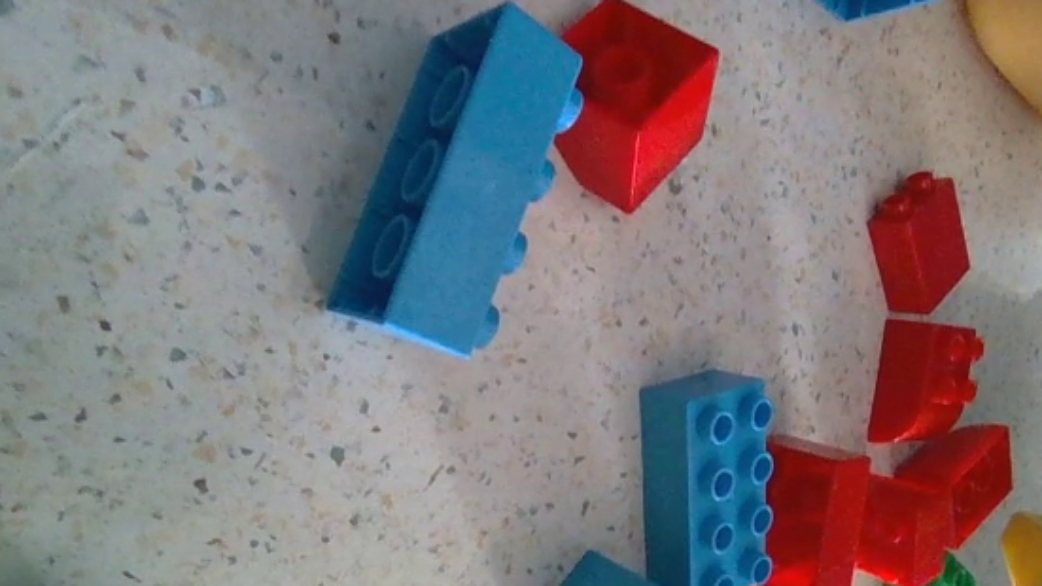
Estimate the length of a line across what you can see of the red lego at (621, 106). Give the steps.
Real span ≈ 4.1 cm
Edge pixels: (582, 184), (665, 23)
Span in the image = √((665 - 582)² + (184 - 23)²) = 181 px
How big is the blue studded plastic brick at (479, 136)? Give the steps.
Real span ≈ 6.3 cm
Edge pixels: (404, 335), (527, 14)
Span in the image = √((527 - 404)² + (335 - 14)²) = 344 px
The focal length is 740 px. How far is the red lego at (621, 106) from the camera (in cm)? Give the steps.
Distance from the camera = focal length · real span / span in the image = 740 · 4.1 / 181 = 16.8 cm
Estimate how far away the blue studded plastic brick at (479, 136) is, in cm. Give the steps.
Distance from the camera = focal length · real span / span in the image = 740 · 6.3 / 344 = 13.6 cm
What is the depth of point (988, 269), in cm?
31.3
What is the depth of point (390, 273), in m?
0.139
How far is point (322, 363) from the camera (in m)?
0.155
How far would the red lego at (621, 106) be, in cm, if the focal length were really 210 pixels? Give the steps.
Distance from the camera = focal length · real span / span in the image = 210 · 4.1 / 181 = 4.8 cm
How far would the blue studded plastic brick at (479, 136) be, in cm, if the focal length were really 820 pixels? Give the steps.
Distance from the camera = focal length · real span / span in the image = 820 · 6.3 / 344 = 15.0 cm
